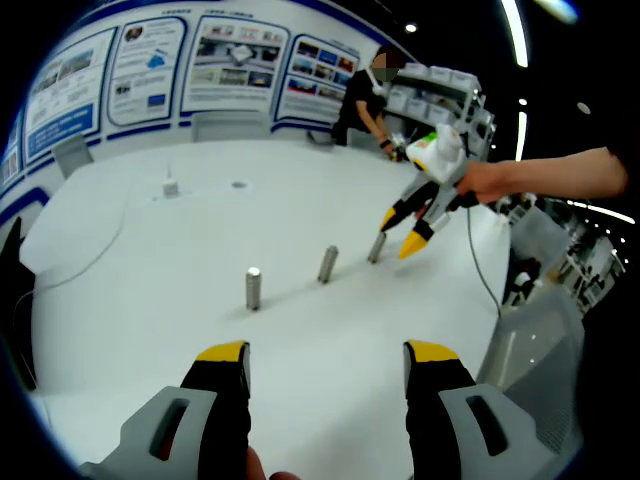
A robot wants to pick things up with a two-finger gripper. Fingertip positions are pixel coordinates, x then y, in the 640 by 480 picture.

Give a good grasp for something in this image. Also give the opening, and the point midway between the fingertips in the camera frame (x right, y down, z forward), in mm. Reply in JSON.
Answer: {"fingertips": [[316, 256], [339, 276]], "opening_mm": 45, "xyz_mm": [6, 28, 278]}

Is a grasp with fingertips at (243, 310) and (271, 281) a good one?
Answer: Yes

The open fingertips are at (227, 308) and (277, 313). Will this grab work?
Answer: No

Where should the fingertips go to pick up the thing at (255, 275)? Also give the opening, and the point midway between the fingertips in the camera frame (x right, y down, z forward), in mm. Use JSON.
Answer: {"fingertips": [[230, 289], [277, 293]], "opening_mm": 52, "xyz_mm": [-74, 50, 215]}

